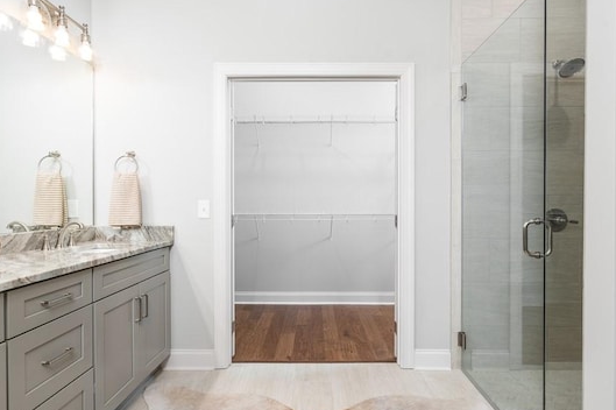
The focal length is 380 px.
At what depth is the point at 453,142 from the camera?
8.27ft

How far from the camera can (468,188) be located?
7.87 ft

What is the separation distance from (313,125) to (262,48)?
5.15 feet

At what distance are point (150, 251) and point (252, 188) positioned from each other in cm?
193

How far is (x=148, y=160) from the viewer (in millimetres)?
2578

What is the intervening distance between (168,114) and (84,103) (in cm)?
52

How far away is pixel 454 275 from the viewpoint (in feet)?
8.30

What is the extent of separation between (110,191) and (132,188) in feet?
0.75

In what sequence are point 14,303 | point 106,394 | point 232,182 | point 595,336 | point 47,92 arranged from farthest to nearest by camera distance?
point 232,182, point 47,92, point 106,394, point 14,303, point 595,336

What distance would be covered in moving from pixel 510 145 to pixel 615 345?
4.16 feet

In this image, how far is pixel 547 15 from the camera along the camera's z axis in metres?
1.62

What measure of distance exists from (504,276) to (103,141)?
2597 mm

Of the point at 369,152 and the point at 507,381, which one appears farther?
the point at 369,152

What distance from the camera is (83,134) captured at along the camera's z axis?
8.09 ft

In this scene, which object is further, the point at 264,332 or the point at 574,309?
the point at 264,332

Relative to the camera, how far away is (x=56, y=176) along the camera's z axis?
2.24 metres

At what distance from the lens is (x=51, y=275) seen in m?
1.42

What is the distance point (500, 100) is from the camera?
79.2 inches

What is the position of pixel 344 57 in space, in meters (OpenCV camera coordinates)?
(0.24, -0.98, 2.53)

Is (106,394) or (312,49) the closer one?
(106,394)

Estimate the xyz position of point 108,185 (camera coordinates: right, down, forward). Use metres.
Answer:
(-1.34, -0.13, 2.59)

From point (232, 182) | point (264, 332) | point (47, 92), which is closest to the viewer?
point (47, 92)

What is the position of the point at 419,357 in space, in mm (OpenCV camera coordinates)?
(738, 1000, 2530)
